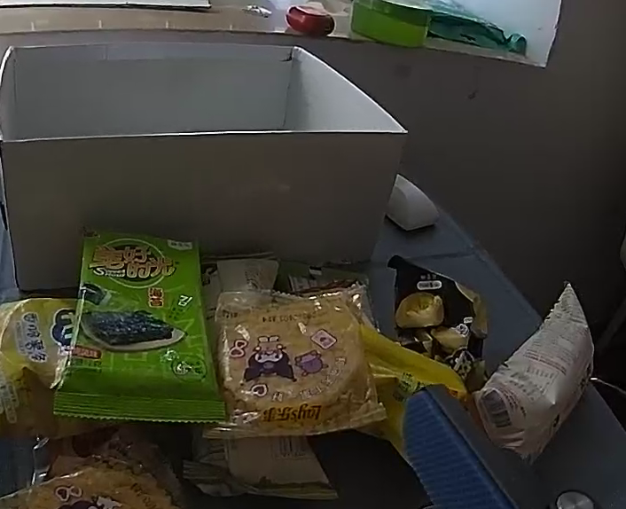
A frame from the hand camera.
distance from camera to pixel x=531, y=2 (cm)?
Answer:
74.9
distance from camera to pixel x=273, y=128 (cm)?
Answer:
56.5
distance from camera to pixel x=465, y=30 (cm)?
Answer:
73.9
distance from camera to pixel x=435, y=339 (cm)?
Answer:
32.4
distance from camera to pixel x=285, y=298 (cm)?
Answer:
30.0
distance from camera to pixel x=479, y=410 (cm)?
Answer:
29.0
What's the depth to pixel x=81, y=168 (cm)?
Answer:
31.0
